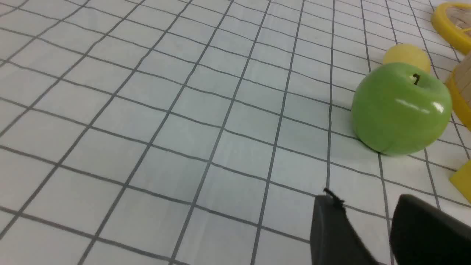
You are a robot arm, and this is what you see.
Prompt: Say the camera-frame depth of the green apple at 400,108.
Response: about 267 millimeters

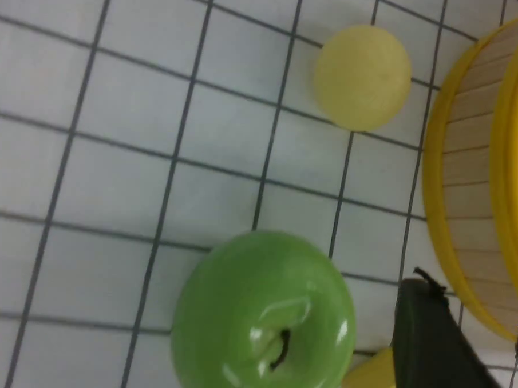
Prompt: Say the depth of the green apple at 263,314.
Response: about 196 millimeters

